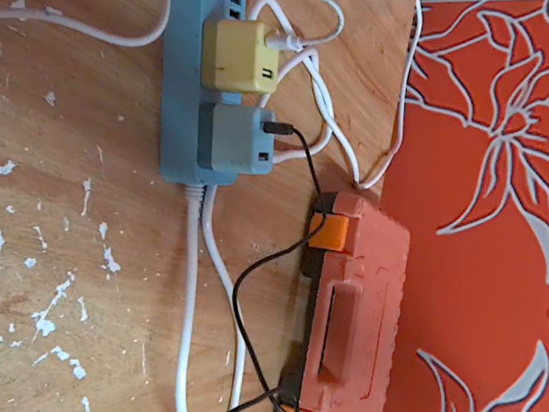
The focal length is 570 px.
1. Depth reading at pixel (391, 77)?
around 0.774 m
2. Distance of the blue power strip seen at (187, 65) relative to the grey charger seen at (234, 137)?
around 0.057 m
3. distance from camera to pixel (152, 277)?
around 0.413 m
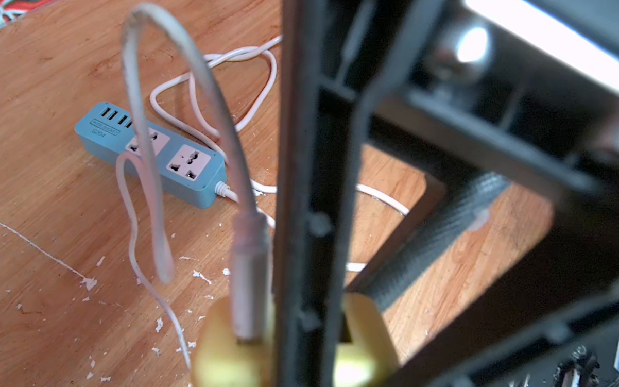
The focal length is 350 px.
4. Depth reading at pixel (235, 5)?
around 0.558 m
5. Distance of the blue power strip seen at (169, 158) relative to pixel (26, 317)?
around 0.182 m
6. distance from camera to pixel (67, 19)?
around 0.490 m
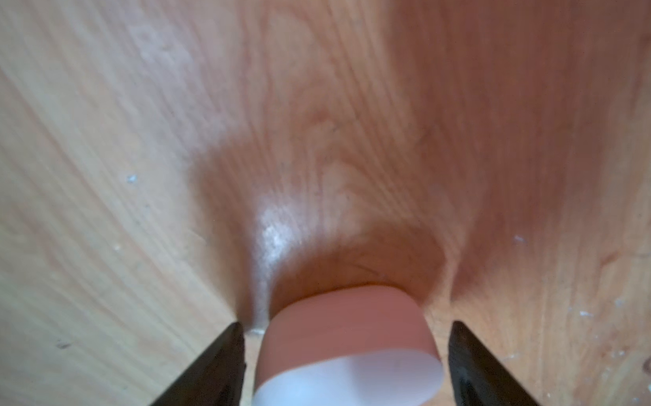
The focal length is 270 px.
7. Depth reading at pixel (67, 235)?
around 0.078 m
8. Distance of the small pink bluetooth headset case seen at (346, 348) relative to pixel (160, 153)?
around 0.067 m
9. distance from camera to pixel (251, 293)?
around 0.094 m
